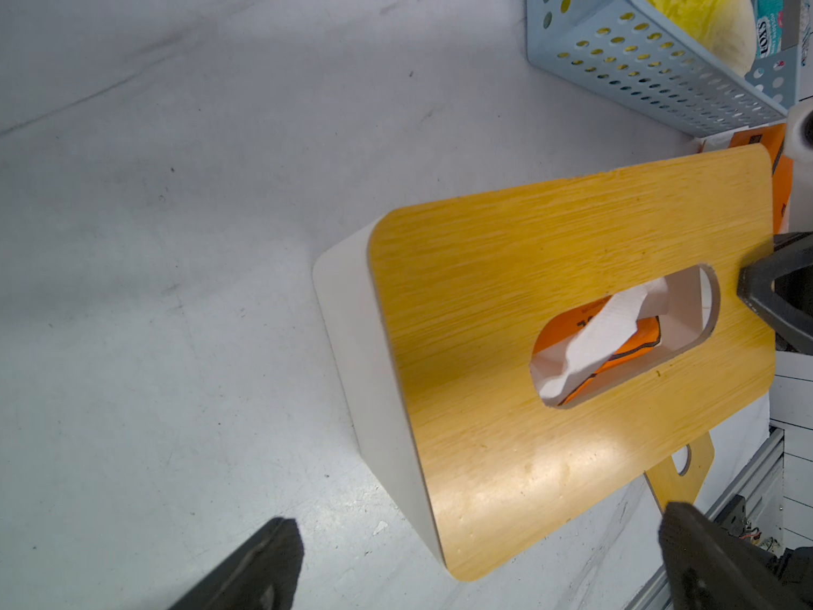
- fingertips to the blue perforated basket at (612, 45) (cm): 27
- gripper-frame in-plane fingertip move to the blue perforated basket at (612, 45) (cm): right 10, up 13
